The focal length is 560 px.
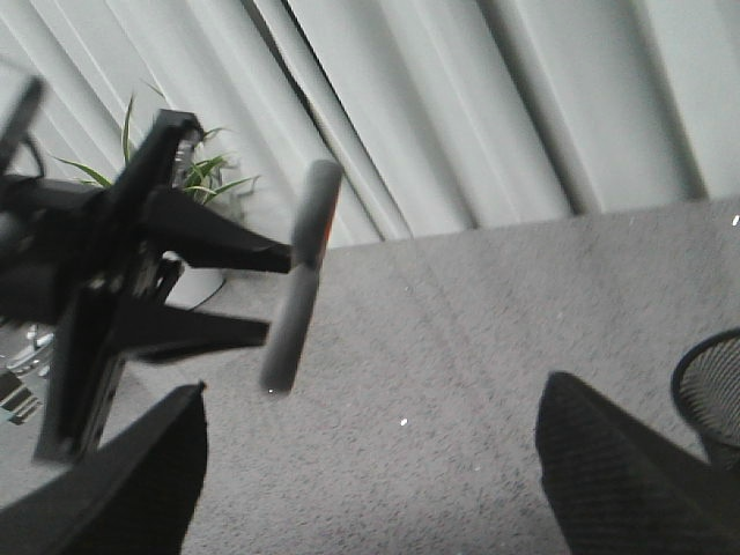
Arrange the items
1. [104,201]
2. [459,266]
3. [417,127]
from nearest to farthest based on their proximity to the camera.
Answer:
1. [104,201]
2. [459,266]
3. [417,127]

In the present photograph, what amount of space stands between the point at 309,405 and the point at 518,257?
312mm

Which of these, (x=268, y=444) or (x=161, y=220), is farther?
(x=268, y=444)

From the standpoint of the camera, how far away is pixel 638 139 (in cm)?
63.9

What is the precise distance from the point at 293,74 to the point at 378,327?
423mm

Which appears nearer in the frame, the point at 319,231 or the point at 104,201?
the point at 319,231

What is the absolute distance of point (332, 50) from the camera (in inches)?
30.75

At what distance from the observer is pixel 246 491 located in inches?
22.65

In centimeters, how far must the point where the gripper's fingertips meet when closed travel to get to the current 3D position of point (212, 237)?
15.9

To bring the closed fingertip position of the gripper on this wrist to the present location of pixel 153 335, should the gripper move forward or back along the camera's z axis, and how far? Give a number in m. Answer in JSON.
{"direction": "forward", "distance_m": 0.125}

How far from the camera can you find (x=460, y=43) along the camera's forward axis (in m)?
0.660

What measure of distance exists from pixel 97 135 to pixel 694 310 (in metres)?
1.146

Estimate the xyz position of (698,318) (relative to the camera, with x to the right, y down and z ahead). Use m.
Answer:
(0.271, 0.044, 0.477)

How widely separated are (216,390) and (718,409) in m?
0.650

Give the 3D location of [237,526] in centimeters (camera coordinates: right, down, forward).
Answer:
(-12.9, 24.6, 53.8)

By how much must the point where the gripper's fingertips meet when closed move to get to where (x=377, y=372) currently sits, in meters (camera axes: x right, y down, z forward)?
(0.003, 0.090, 0.523)

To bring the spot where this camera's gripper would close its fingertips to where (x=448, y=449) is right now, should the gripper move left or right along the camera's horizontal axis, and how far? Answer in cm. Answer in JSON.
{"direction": "right", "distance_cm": 6.2}

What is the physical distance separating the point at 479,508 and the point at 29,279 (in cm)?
33.9

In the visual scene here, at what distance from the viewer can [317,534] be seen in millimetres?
479

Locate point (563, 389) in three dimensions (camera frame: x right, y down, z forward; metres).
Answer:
(0.034, 0.022, 0.103)

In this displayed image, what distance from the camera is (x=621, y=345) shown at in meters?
0.494

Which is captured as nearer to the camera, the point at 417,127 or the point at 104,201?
the point at 104,201

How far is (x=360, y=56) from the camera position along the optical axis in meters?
0.769

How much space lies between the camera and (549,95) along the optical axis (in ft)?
2.178

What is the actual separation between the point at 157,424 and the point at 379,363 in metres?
0.570

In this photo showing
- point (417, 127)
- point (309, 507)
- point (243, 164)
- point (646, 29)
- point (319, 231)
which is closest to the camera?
point (319, 231)

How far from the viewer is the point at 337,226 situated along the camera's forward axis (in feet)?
3.378
